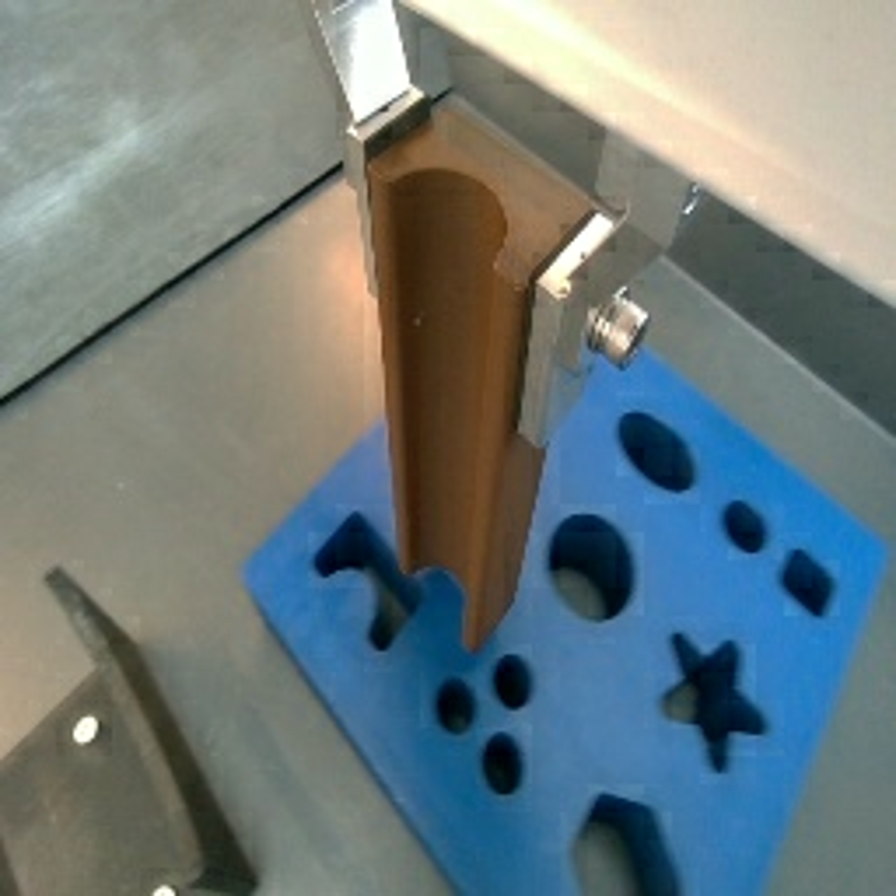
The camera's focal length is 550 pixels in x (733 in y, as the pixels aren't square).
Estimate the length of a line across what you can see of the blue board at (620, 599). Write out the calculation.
Real size: about 23.0 cm
Opposite edges: (410, 824), (762, 449)
Size in the image = sqrt((762 - 410)^2 + (824 - 449)^2) = 514 px
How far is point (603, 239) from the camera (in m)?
0.10
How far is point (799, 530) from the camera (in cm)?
27.3
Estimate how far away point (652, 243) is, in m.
0.10
